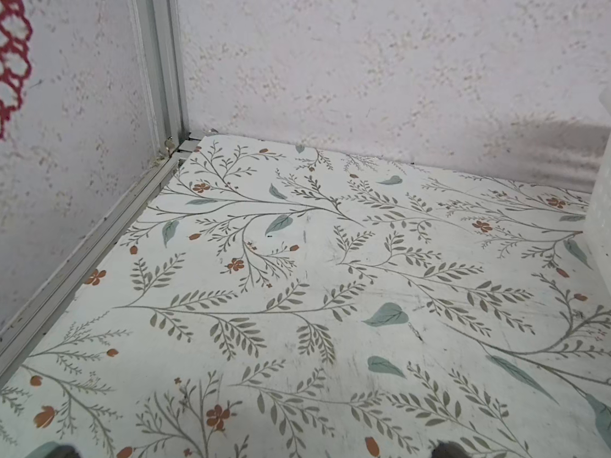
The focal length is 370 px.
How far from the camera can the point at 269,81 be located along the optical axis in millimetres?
412

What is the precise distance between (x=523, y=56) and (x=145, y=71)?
0.374 m

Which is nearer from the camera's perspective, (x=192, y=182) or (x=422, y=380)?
(x=422, y=380)

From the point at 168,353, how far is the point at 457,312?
0.640ft

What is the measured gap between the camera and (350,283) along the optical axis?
0.899 ft

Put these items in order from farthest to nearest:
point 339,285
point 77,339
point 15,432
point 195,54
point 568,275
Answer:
1. point 195,54
2. point 568,275
3. point 339,285
4. point 77,339
5. point 15,432

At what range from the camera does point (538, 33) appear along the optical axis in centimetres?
35.3

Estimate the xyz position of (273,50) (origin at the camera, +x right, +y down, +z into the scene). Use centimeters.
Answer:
(-3.6, -17.2, 39.3)

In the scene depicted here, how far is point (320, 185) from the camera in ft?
1.194

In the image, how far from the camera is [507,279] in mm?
291

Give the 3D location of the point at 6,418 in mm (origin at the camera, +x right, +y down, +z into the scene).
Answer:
(-168, 100, 184)

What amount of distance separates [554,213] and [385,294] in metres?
0.195

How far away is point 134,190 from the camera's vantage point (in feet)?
1.233

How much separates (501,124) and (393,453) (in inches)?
12.94

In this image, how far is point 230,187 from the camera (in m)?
0.350

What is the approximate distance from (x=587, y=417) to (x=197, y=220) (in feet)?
0.938

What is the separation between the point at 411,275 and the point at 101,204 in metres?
0.307

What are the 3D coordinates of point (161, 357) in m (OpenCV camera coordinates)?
(-0.090, 0.074, 0.216)

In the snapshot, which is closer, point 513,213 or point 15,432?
point 15,432

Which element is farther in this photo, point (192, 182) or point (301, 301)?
point (192, 182)

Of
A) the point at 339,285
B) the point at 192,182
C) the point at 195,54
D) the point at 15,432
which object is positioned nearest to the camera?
the point at 15,432

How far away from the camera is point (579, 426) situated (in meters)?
0.210

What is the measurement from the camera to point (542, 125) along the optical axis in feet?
1.294
